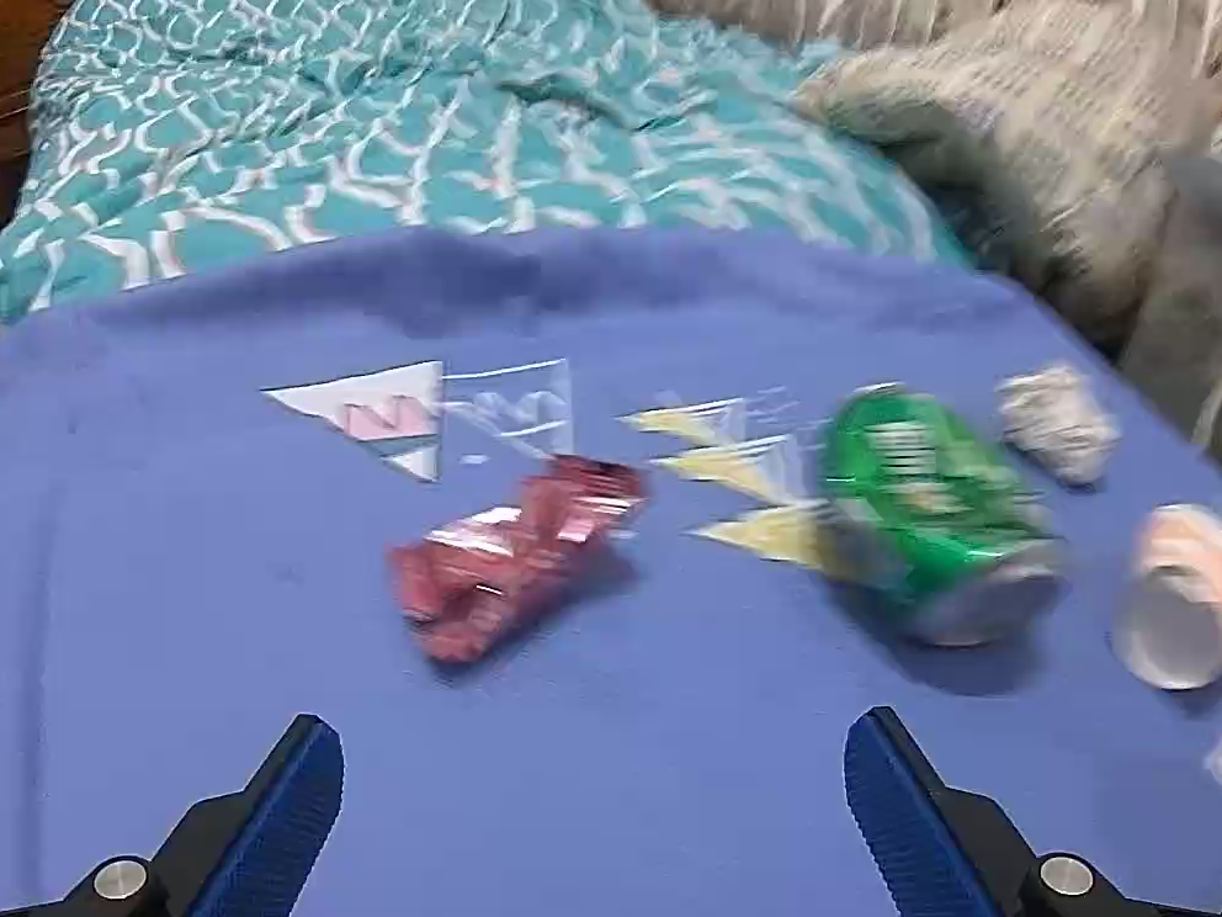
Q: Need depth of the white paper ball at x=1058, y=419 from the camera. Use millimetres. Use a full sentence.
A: Relative to the camera, the white paper ball at x=1058, y=419 sits at a depth of 341mm.
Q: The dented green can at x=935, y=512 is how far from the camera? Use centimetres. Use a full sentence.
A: From the lens, the dented green can at x=935, y=512 is about 23cm away.
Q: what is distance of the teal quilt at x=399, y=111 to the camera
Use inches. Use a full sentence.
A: From the viewpoint of this photo, the teal quilt at x=399, y=111 is 31in away.
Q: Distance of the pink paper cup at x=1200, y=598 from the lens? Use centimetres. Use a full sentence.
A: The camera sees the pink paper cup at x=1200, y=598 at a depth of 22cm.
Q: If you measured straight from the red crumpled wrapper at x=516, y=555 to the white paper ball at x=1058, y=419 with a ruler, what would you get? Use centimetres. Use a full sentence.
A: The distance separating the red crumpled wrapper at x=516, y=555 and the white paper ball at x=1058, y=419 is roughly 29cm.
